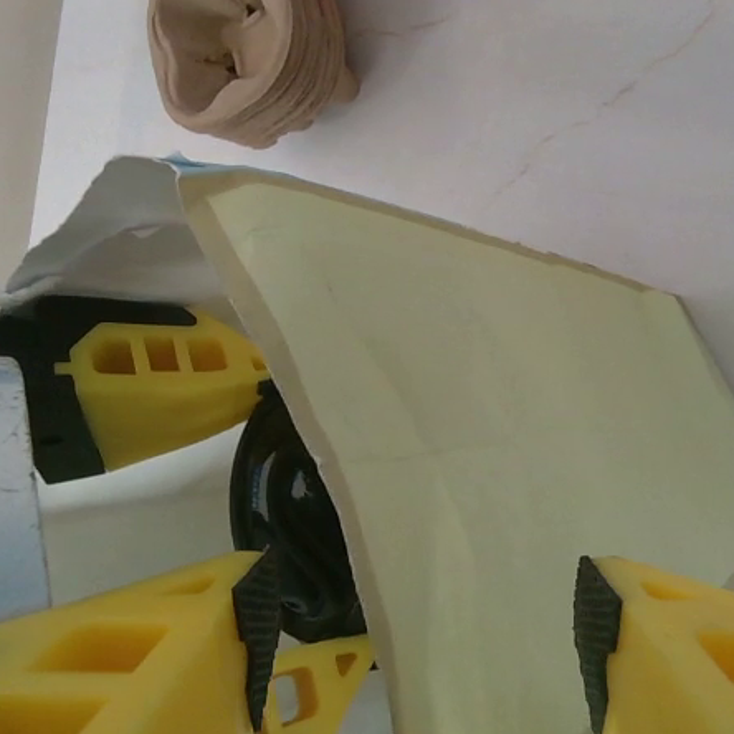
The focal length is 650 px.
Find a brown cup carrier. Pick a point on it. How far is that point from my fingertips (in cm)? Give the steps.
Where the fingertips would meet: at (427, 582), depth ≈ 9.4 cm
Brown cup carrier: at (247, 32), depth ≈ 39.8 cm
Ahead = object depth - fingertip depth = 39.8 - 9.4 = 30.4 cm
Right of the fingertips ≈ -10.7 cm
Down from the fingertips ≈ -23.0 cm
Straight-line distance = √(ahead² + right² + down²) = √(30.4² + (-10.7)² + (-23.0)²) = 39.6 cm
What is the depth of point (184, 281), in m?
0.169
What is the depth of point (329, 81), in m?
0.372
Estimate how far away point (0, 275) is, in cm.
75.2
